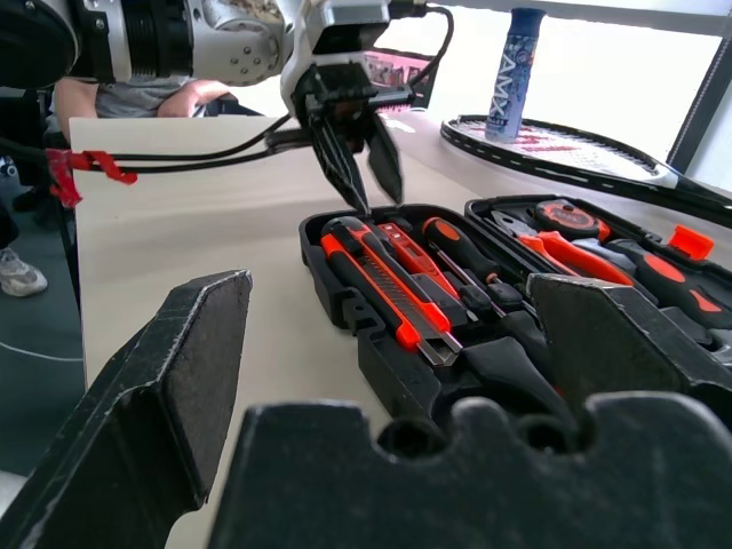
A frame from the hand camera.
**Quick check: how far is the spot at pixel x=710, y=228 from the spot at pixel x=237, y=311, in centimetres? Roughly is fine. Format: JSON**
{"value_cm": 49}

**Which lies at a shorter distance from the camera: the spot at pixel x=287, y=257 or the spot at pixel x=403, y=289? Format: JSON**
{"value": "spot at pixel x=403, y=289"}

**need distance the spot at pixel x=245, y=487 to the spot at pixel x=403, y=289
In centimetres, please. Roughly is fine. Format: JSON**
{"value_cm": 22}

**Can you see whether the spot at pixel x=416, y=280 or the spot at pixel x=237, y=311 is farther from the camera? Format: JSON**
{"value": "spot at pixel x=416, y=280"}

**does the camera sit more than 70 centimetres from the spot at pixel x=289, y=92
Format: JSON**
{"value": false}

